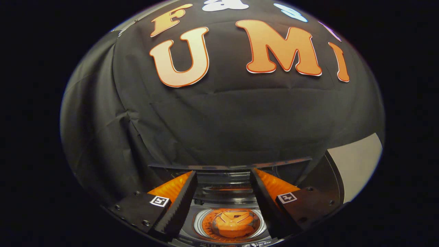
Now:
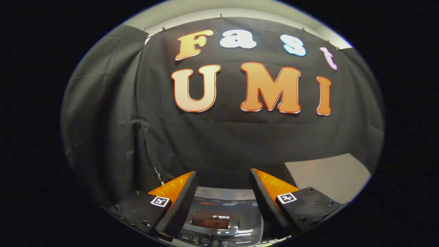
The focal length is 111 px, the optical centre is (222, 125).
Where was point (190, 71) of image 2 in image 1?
[170, 42]
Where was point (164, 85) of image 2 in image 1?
[144, 67]
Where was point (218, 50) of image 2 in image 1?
[201, 15]
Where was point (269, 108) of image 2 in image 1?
[285, 69]
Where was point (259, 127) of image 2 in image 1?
[275, 94]
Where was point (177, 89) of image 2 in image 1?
[158, 65]
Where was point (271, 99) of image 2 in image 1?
[285, 58]
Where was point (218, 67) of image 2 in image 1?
[205, 29]
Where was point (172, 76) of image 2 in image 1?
[150, 53]
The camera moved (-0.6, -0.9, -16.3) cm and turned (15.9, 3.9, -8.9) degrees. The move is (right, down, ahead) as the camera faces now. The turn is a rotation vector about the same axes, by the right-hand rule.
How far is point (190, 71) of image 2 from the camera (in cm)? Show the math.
Same point in image 1: (170, 42)
Lens distortion: too large to triangulate
Depth by eye ≈ 58.8 cm
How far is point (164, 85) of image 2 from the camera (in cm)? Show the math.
Same point in image 1: (144, 67)
Lens distortion: too large to triangulate
Depth by eye ≈ 63.2 cm
